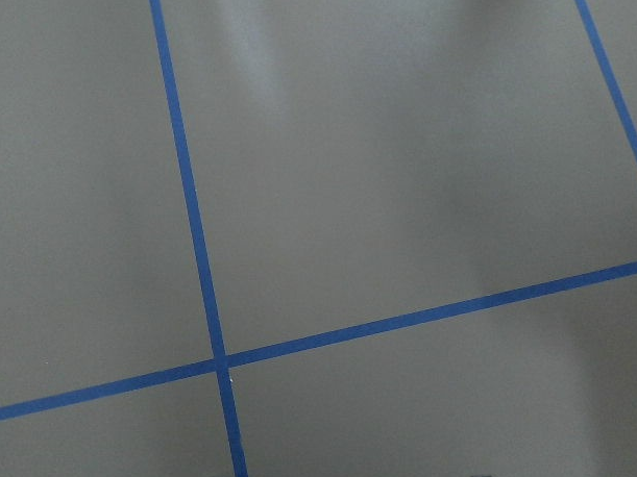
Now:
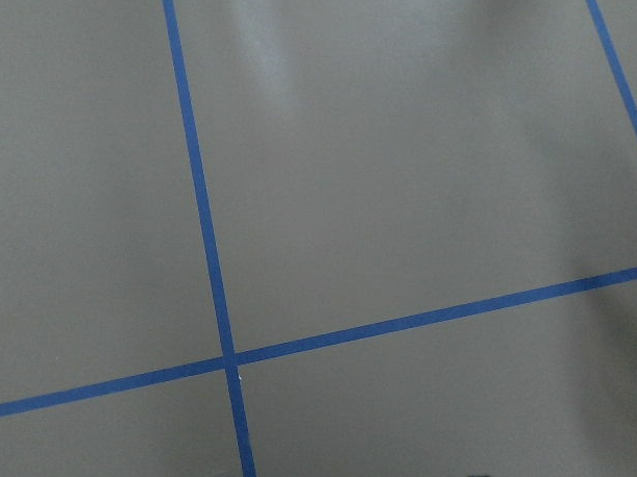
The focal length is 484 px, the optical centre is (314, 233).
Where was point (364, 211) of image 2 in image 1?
[354, 212]
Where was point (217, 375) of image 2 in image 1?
[208, 377]
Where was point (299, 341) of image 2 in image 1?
[290, 342]
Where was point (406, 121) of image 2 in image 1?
[395, 120]
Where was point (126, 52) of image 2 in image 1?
[114, 54]
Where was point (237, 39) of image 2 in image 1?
[225, 39]
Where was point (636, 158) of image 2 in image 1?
[625, 156]
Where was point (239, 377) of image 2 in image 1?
[230, 379]
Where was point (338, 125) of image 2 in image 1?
[327, 125]
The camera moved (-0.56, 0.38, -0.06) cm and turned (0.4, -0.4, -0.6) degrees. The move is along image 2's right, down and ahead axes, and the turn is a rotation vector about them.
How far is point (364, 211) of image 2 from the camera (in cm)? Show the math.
Same point in image 1: (354, 212)
Lens distortion: small
Without the rotation = (354, 212) rotated by (-0.4, 0.4, 0.6) degrees = (358, 216)
Shift in x = 358 - 364 = -6 px, too small to triangulate
Estimated depth ≈ 42.5 cm
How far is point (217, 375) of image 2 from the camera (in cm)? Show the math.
Same point in image 1: (208, 377)
Lens distortion: small
Without the rotation = (208, 377) rotated by (-0.4, 0.4, 0.6) degrees = (210, 379)
Shift in x = 210 - 217 = -7 px, too small to triangulate
Estimated depth ≈ 40.0 cm
